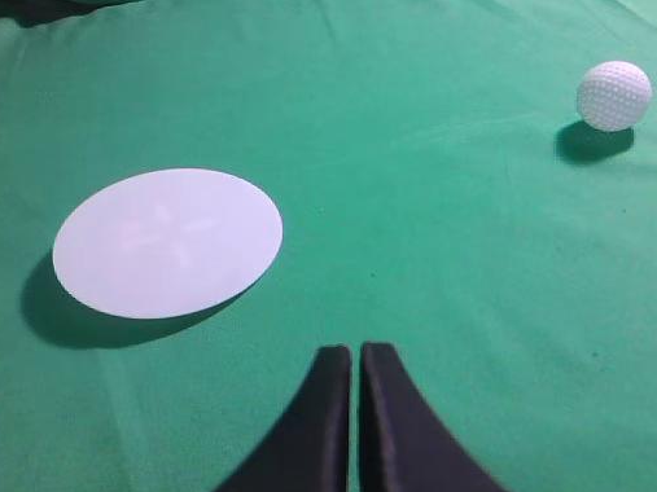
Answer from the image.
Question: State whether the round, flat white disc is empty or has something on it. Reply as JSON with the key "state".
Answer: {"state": "empty"}

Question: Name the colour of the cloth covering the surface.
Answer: Green

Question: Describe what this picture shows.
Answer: A flat white disc like a plate and a dimpled white ball like a golf ball rest on a green cloth, with the dark fingers of a gripper at the bottom edge.

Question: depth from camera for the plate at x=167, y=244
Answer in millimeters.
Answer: 343 mm

